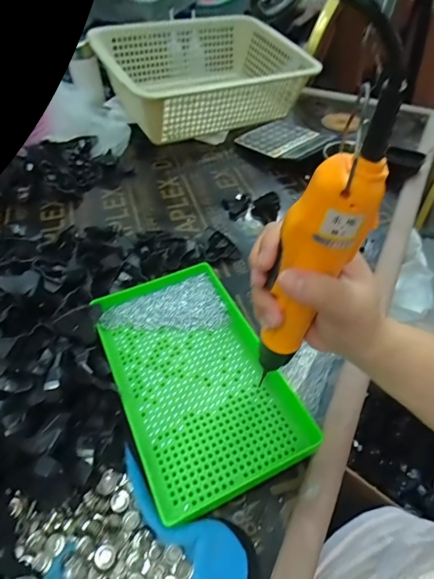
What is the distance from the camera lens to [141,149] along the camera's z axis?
71.1cm

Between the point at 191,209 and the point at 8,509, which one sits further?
the point at 191,209

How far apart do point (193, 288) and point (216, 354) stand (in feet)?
0.291

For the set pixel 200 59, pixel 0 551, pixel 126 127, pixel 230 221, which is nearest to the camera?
pixel 0 551

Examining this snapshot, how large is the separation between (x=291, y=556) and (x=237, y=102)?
0.674m

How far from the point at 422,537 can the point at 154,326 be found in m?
0.351

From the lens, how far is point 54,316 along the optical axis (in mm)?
383

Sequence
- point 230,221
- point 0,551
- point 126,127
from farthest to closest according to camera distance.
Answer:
point 126,127 → point 230,221 → point 0,551

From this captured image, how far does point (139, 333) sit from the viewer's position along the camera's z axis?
424mm

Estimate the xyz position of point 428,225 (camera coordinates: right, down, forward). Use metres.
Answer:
(0.807, -0.245, 1.420)

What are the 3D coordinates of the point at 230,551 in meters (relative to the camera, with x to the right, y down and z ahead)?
(0.010, 0.207, 0.295)

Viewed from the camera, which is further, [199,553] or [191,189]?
[191,189]

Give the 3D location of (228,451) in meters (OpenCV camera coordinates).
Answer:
(0.010, 0.147, 0.340)

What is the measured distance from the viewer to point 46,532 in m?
0.299

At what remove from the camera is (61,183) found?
60.3cm

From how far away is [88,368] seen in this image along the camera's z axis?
1.157 ft

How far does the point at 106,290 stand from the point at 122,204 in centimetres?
17.5

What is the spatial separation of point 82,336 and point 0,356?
2.90 inches

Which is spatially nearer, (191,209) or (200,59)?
(191,209)

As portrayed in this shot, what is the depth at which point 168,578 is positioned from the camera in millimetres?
282

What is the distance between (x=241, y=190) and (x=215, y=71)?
41.3cm

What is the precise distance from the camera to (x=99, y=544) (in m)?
0.292

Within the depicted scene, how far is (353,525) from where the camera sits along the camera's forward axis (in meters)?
0.402
